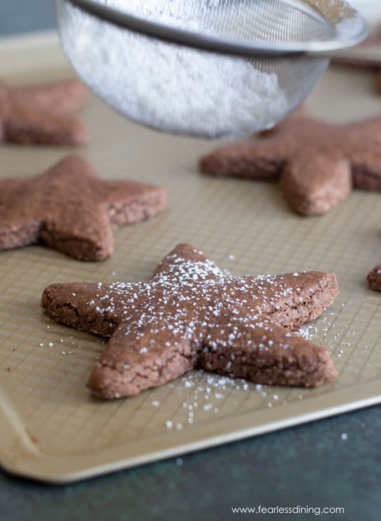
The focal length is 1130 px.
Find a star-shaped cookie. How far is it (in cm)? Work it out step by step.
Position in the image: (199, 325)
Opposite edges: (41, 305), (318, 315)
Size in pixels = √((318 − 41)² + (315 − 305)²) = 277 px
True size ≈ 7.8 cm
Distance from the camera = focal length × true size / size in pixels = 1130 × 7.8 / 277 = 31.8 cm
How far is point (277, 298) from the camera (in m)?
0.327
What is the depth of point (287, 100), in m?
0.374
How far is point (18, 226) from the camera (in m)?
0.375
